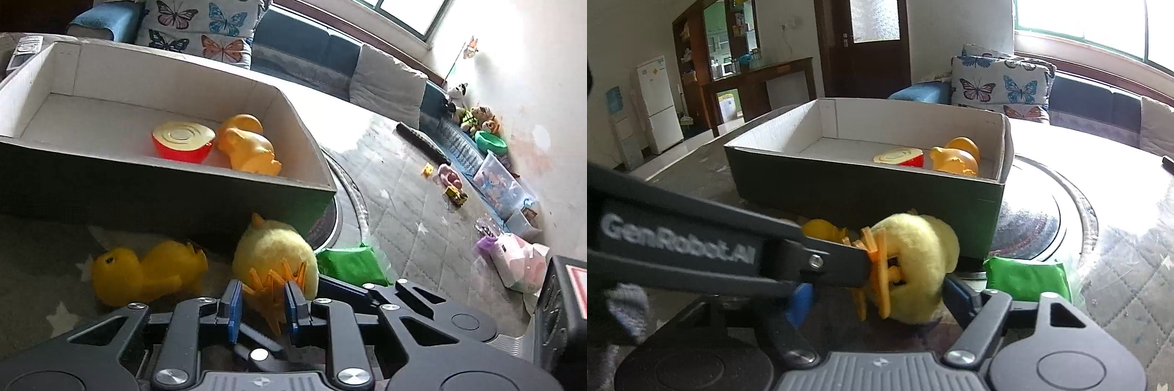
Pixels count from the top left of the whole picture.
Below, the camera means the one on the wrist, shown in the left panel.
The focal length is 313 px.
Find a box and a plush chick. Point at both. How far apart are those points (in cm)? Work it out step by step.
Box: pixel (143, 189), depth: about 18.7 cm
Plush chick: pixel (274, 252), depth: about 16.6 cm
Difference in the image plane: about 9.0 cm
Depth difference = 18.7 - 16.6 = 2.1 cm
Distance = sqrt(difference in the image plane^2 + depth difference^2) = sqrt(9.0^2 + 2.1^2) = 9.2 cm
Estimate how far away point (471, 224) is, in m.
0.48
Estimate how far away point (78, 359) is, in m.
0.06
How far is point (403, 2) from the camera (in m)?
2.22
